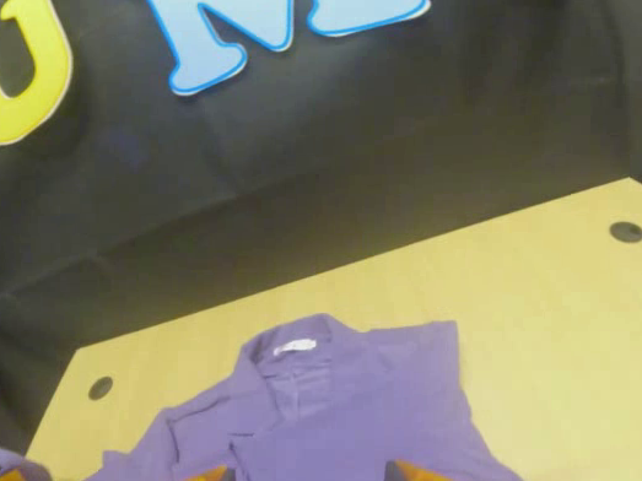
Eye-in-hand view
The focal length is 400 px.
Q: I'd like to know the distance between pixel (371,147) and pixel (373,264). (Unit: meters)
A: 0.20 metres.
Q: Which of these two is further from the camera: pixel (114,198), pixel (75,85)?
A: Pixel (114,198).
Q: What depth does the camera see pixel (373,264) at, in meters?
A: 0.61 metres.
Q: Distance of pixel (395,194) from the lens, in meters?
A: 0.58 metres.
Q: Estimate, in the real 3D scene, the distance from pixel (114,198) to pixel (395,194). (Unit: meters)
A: 0.43 metres.
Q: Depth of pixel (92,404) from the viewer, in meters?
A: 0.50 metres.
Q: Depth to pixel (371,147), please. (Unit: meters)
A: 0.54 metres.
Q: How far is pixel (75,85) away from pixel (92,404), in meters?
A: 0.57 metres.
